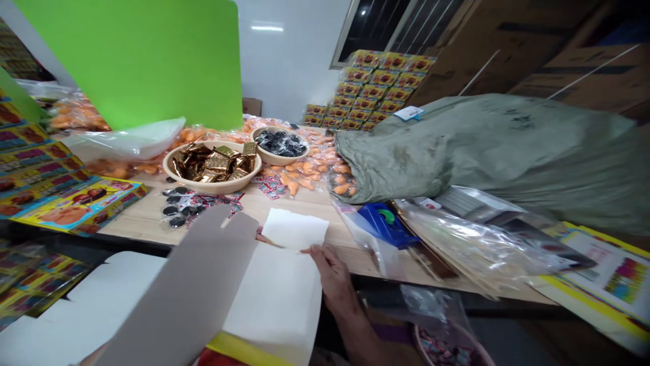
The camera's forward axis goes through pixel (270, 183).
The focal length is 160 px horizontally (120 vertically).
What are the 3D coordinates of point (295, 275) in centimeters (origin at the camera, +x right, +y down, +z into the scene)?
(4.8, 23.5, 30.4)

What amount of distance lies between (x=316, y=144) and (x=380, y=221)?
0.643m

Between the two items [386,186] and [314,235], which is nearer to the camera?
[314,235]

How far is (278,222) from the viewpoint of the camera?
1.116 ft

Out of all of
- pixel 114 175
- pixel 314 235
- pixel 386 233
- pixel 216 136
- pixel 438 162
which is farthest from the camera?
pixel 216 136

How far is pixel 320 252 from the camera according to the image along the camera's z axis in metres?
0.289

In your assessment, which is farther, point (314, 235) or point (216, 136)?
point (216, 136)

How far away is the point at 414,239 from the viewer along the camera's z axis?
1.247ft

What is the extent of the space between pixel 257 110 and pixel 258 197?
1800 mm

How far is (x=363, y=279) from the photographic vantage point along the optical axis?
0.745 meters

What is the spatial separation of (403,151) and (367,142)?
0.219 m

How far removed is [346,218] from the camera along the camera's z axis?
0.464 meters

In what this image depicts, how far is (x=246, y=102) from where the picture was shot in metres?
1.801

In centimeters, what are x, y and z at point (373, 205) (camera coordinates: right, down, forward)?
(29.9, 8.7, 46.1)

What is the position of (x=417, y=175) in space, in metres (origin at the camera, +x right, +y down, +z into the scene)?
(0.431, -0.028, 0.466)

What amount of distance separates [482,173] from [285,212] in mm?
576

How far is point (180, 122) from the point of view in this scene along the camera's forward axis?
62.5 centimetres

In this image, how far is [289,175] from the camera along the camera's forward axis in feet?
1.988

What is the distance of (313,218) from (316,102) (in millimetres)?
1940

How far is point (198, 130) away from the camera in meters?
0.653

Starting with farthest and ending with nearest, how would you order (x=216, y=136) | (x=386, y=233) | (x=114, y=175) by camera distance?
(x=216, y=136)
(x=114, y=175)
(x=386, y=233)

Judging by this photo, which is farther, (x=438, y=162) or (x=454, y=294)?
(x=454, y=294)

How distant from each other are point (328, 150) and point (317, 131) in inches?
13.46
